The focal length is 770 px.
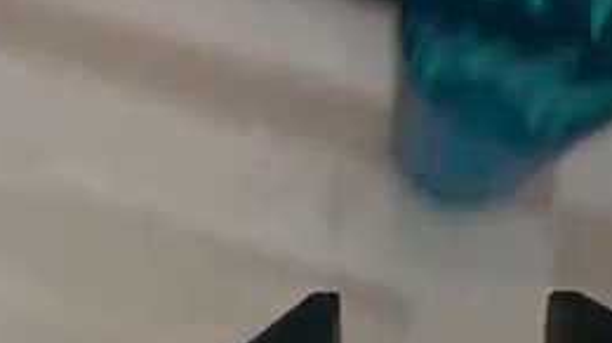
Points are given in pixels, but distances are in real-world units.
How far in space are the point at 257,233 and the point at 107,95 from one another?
3.78 inches

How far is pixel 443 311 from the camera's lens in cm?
32.6

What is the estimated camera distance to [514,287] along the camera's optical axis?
33.0 cm

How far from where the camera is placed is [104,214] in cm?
33.9

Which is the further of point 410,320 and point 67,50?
point 67,50

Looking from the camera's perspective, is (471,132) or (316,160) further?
(316,160)

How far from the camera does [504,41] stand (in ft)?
0.79

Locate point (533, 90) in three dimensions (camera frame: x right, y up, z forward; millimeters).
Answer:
(72, 26, 238)

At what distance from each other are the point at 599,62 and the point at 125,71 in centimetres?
21.7

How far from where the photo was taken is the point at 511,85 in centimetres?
23.9

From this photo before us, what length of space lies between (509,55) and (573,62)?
0.80 inches

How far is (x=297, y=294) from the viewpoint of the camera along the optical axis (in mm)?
328

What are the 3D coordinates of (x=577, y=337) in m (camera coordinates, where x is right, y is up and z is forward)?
(0.032, -0.020, 0.088)

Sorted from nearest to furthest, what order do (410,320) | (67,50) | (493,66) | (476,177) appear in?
(493,66), (476,177), (410,320), (67,50)

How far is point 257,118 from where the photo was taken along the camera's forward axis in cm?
35.7

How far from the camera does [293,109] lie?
359 mm

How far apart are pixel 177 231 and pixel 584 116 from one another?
181 millimetres

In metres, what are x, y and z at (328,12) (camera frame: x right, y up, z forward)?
(0.012, 0.078, 0.377)

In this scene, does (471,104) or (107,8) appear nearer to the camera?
(471,104)

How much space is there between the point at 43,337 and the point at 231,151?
0.365 feet

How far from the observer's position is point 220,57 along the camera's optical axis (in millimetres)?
367

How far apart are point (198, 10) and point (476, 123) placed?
178 millimetres

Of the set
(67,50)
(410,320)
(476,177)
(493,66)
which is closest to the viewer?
(493,66)
